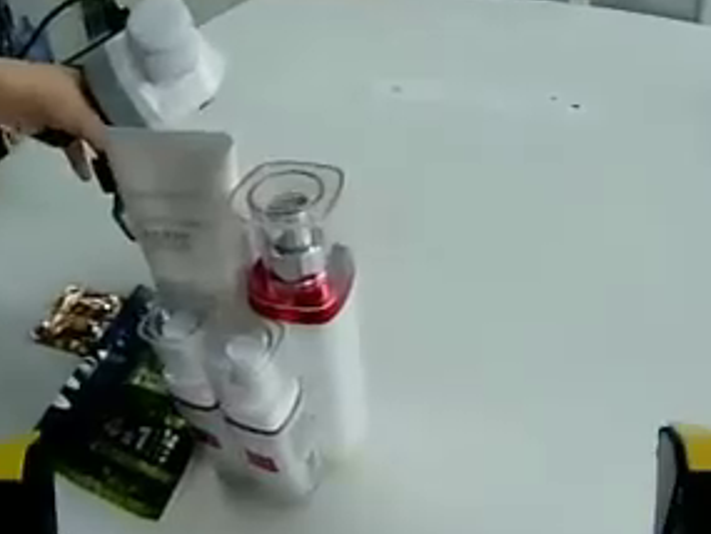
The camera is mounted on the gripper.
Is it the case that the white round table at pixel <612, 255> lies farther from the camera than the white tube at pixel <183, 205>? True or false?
True
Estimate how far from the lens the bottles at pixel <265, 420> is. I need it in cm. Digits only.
19.9
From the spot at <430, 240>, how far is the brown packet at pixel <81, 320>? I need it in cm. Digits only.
27.8
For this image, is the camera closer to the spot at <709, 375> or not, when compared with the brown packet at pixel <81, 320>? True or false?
True
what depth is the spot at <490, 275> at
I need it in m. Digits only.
0.375
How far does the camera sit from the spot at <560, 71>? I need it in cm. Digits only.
66.7
